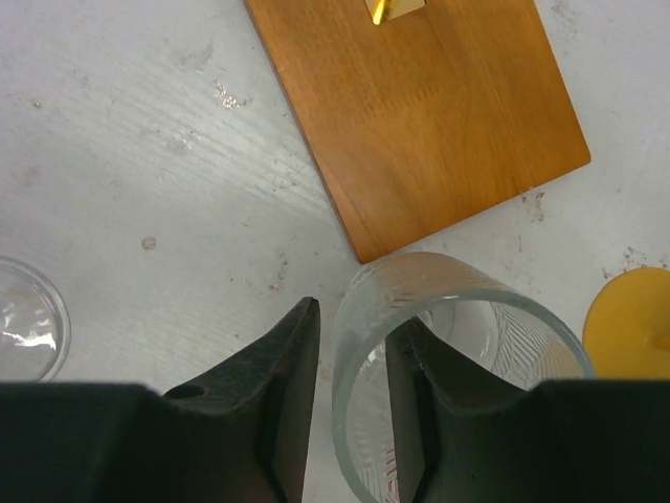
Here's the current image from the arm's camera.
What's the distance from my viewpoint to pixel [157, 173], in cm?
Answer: 21.1 centimeters.
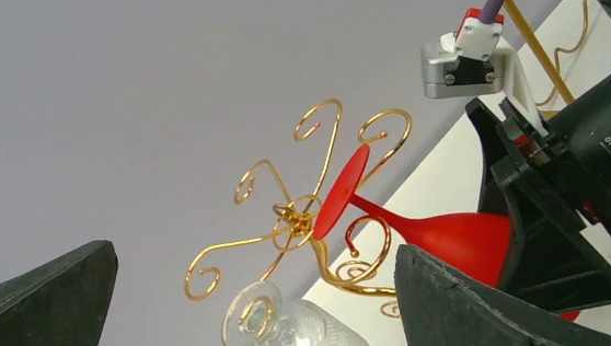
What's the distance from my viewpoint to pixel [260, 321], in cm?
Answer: 33.1 centimeters.
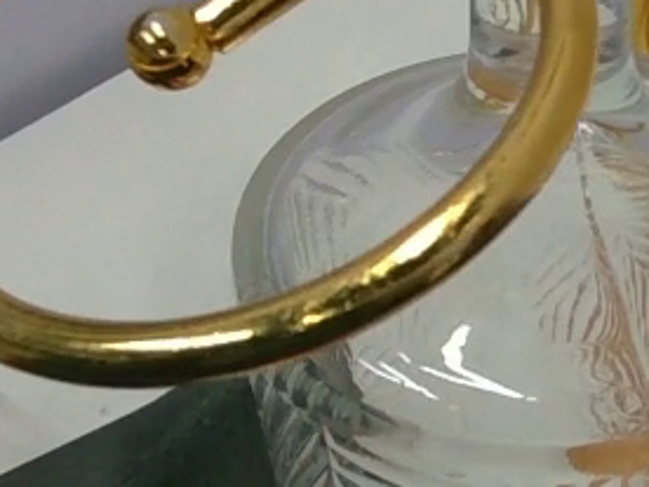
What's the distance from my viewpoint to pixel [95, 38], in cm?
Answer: 61.8 centimeters.
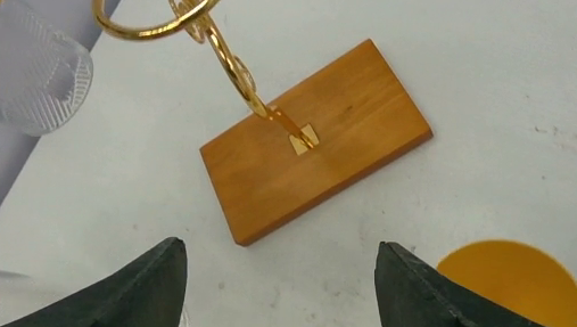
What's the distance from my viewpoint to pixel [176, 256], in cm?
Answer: 13.3 centimeters.
